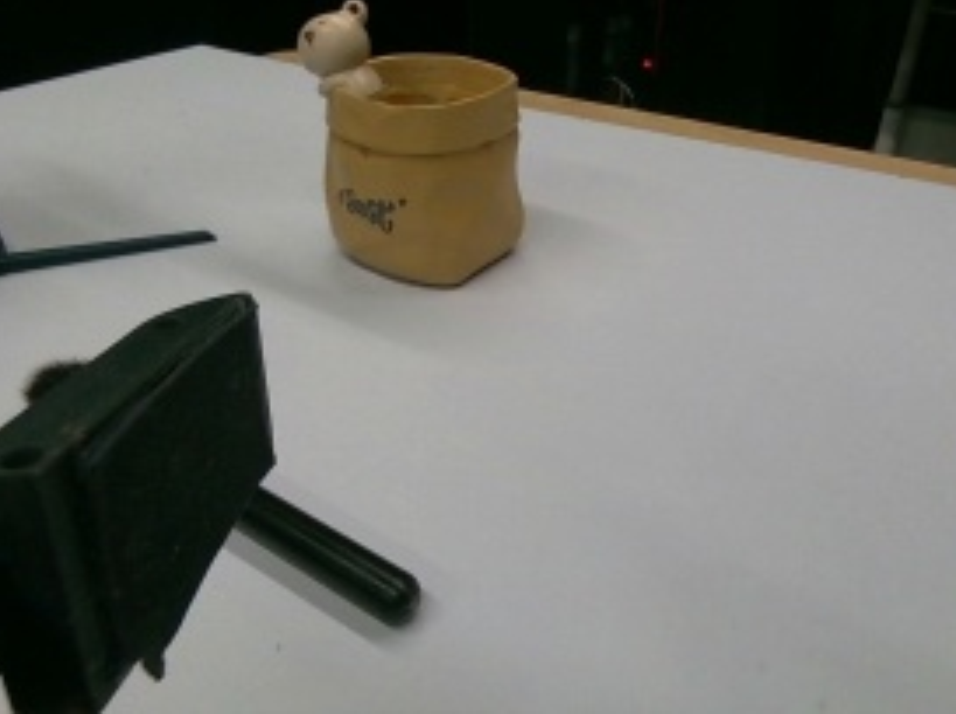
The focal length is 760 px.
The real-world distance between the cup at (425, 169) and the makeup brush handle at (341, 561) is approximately 0.15 metres.
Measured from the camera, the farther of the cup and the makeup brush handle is the cup.
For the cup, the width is 0.08 metres.
